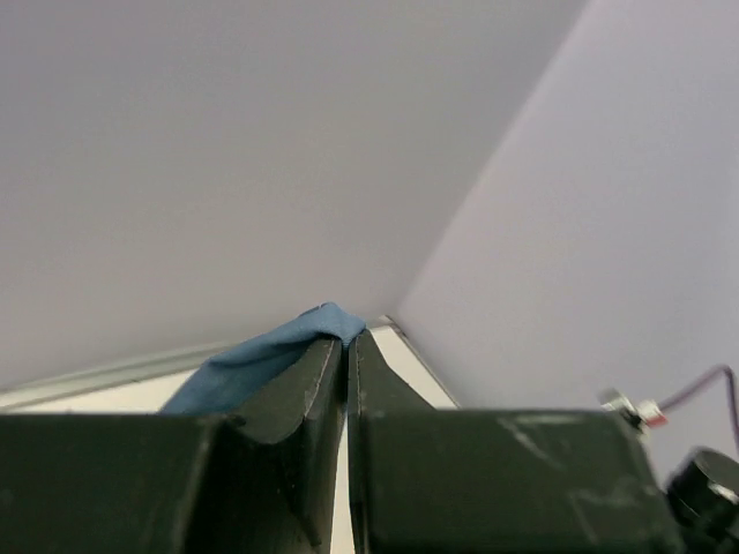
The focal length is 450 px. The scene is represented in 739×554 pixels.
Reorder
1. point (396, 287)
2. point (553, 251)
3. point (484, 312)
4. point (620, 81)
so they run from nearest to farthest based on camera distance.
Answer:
point (620, 81), point (553, 251), point (484, 312), point (396, 287)

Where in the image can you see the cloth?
[276, 346]

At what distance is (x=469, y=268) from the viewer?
1.051m

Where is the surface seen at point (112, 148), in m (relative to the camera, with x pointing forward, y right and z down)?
(0.499, -0.281, -0.152)

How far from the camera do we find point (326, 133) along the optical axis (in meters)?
0.654

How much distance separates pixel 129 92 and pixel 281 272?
0.410 metres

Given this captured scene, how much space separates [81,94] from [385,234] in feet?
1.922

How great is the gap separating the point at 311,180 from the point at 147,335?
37.4 centimetres

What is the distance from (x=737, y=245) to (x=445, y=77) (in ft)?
1.710

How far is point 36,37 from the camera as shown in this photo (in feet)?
1.296

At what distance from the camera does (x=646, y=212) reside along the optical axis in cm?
77.4

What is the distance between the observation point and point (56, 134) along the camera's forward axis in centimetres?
45.7

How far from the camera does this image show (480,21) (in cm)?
66.5

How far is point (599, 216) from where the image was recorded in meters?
0.830

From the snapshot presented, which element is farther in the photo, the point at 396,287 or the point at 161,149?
the point at 396,287

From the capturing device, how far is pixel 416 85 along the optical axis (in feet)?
2.248

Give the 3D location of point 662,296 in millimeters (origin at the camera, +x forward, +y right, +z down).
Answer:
(769, 512, 20)

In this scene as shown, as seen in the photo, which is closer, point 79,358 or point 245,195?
point 245,195
